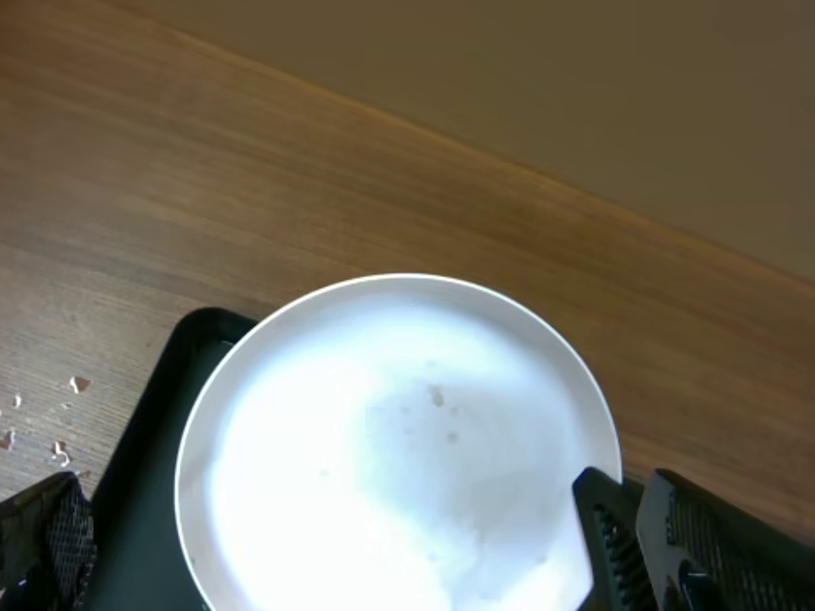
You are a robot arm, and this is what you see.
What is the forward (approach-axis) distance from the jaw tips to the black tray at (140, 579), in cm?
14.6
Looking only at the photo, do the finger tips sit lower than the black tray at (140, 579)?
no
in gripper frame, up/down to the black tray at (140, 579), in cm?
down: 21.3
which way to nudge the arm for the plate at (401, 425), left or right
right
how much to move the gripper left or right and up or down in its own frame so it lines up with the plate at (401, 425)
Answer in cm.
right: 1.7; down: 8.3
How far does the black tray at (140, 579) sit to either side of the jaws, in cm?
left: 13.2
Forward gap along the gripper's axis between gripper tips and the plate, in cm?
12.7
